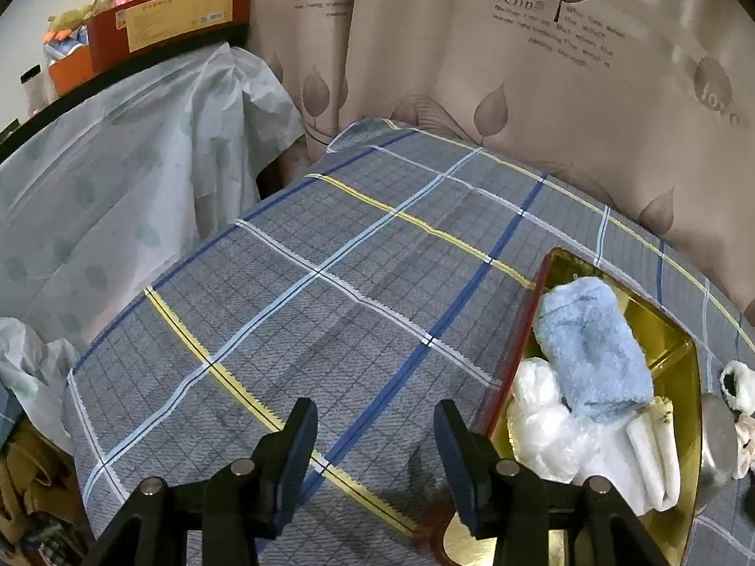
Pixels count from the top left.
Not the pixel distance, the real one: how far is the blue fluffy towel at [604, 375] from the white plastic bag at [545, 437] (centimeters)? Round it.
5 centimetres
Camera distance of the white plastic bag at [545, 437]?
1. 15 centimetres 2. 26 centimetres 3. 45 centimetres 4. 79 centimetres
1
